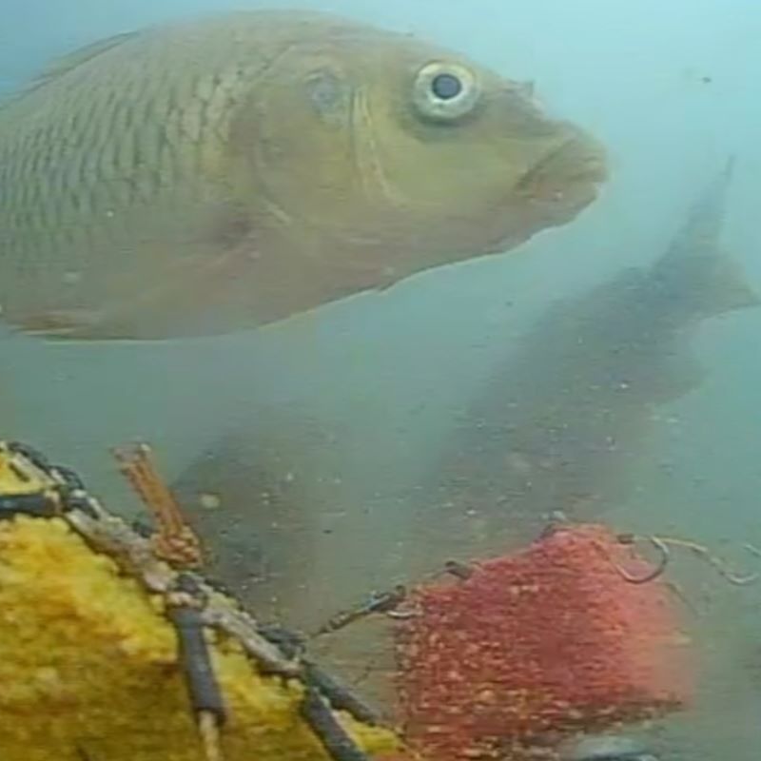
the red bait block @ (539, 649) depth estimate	50.6 cm
